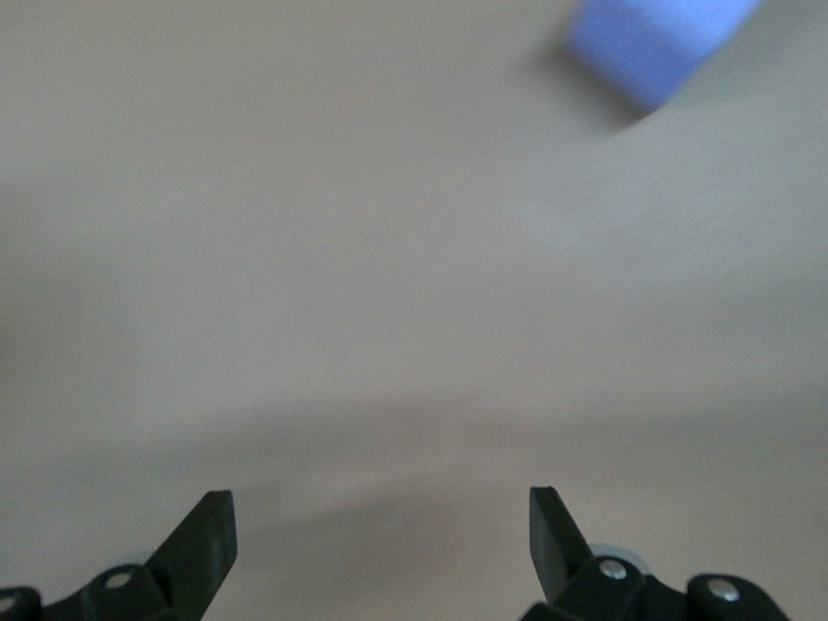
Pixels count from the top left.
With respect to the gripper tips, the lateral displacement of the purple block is 11 centimeters right.
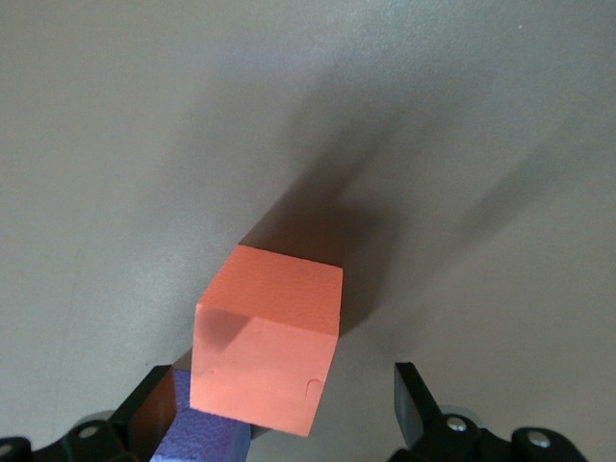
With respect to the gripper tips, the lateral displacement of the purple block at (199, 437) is 5 centimeters left.
